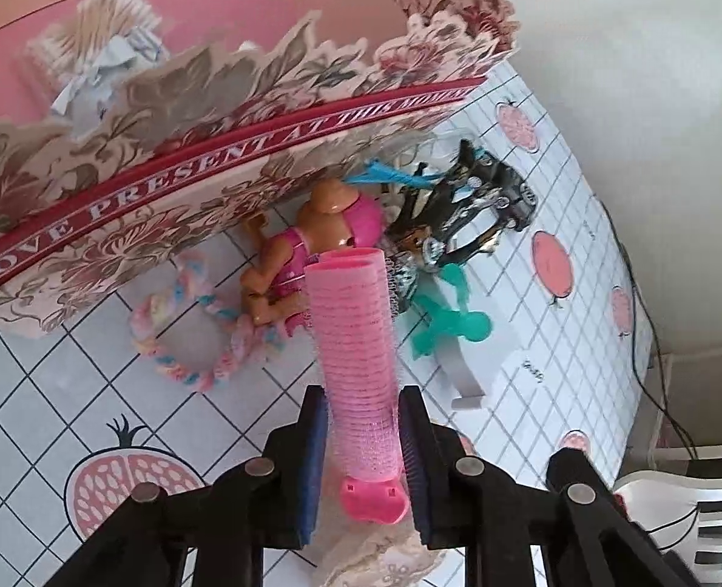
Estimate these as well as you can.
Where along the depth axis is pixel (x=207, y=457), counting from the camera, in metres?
Roughly 0.180 metres.
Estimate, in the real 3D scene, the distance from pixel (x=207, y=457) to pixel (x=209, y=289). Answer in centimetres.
Straight line: 9.5 centimetres.
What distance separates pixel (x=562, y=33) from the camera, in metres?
Somewhere near 0.343 metres.
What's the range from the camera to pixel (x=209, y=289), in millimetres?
Around 198 millimetres.
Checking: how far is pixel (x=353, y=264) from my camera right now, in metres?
Its depth is about 0.102 metres.
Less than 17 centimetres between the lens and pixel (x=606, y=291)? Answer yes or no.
no
